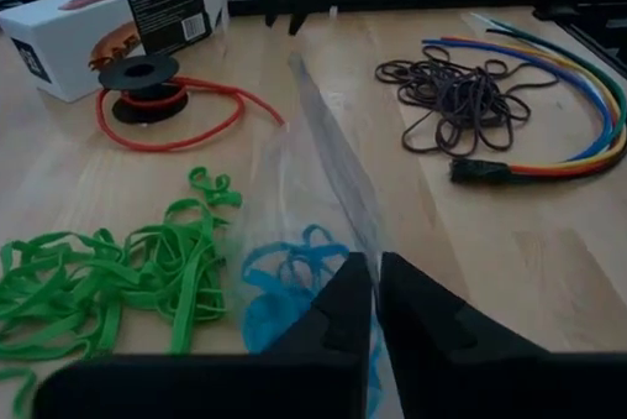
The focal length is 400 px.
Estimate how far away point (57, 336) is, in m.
0.204
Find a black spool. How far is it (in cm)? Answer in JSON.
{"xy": [137, 74], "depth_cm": 35.0}
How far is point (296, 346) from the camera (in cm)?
6.0
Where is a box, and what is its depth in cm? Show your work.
Pixel: (143, 12)
Edge pixels: (23, 60), (225, 0)
Size in pixels = sqrt((225 - 23)**2 + (60 - 0)**2) = 211 px
True size ~ 22.5 cm
Distance from the camera = focal length * true size / size in pixels = 400 * 22.5 / 211 = 42.7 cm
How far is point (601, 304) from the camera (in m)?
0.222
